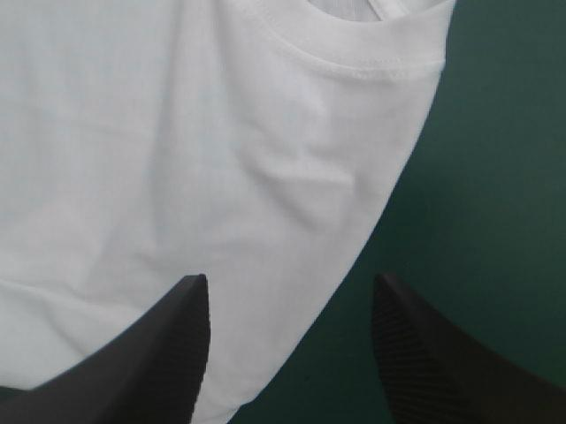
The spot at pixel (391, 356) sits 10.3 cm from the camera.
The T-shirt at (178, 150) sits 21.3 cm from the camera.
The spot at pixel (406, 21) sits 18.3 cm from the camera.
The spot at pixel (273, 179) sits 20.7 cm from the camera.
